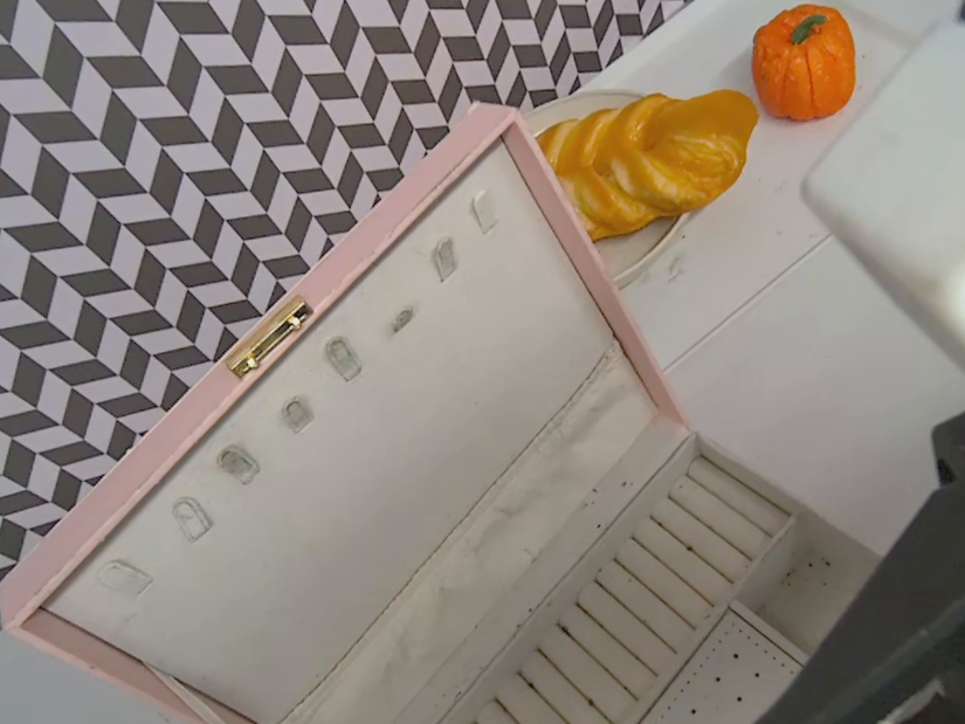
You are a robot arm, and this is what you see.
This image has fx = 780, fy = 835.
1. If the toy pumpkin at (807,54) is the target, which direction of camera turn would worsen the aim, left or right?
(a) left
(b) right
a
2. For the quickest grab of the toy pumpkin, should the gripper parked at the left or right edge of the picture be used?
(a) left
(b) right
b
3. If the plate at (628,254) swapped spots with whatever lies at the centre of the frame, would the plate at (628,254) head left or right?
(a) left
(b) right
a
